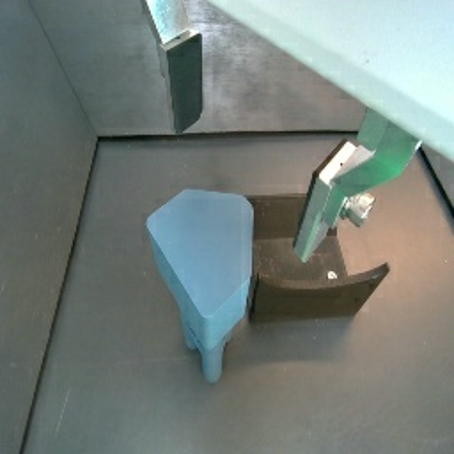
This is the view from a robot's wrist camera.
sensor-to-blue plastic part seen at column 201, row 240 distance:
6.5 inches
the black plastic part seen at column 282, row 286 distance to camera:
9.9 inches
